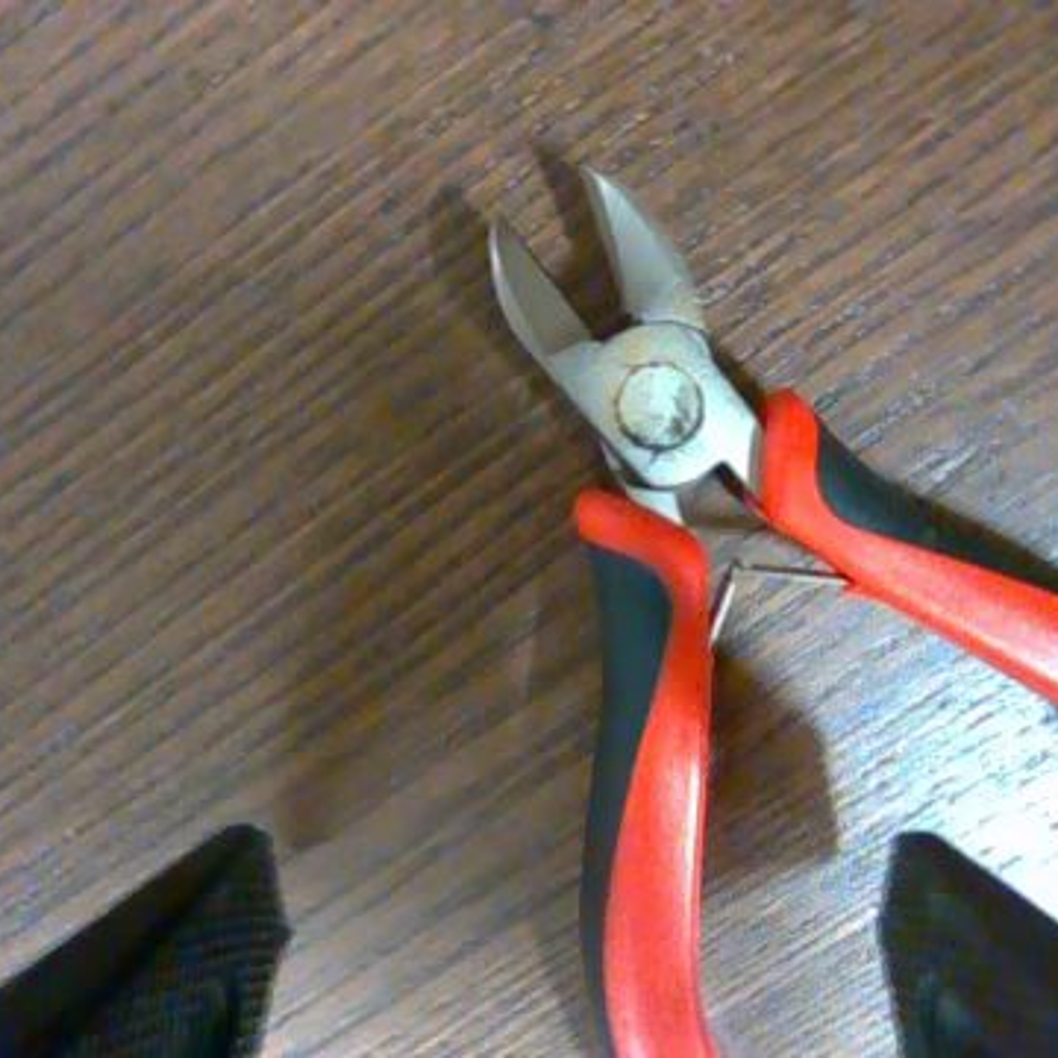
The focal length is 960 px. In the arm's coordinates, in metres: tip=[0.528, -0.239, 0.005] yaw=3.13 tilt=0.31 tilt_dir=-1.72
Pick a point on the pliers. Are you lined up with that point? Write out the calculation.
Pliers: at (674, 421)
Where the gripper would land: (568, 875)
Error right in the image ≈ 0.009 m
Error up in the image ≈ 0.045 m
Image right, in the arm's axes = (cos(yaw), sin(yaw)) = (cos(3.13), sin(3.13)) = (-1.000, 0.012)
Image up, in the arm's axes = (-sin(yaw), cos(yaw)) = (-0.012, -1.000)
Move = error right × image right + error up × image up = 0.009 × (-1.000, 0.012) + 0.045 × (-0.012, -1.000) = (-0.010, -0.045) m
New position = tip + move = (0.528, -0.239) + (-0.010, -0.045) = (0.518, -0.284) m
Length of the move = √((-0.010)² + (-0.045)²) = 0.046 m
Lined up (within 0.02 m)? 0.046 ≥ 0.02, so no
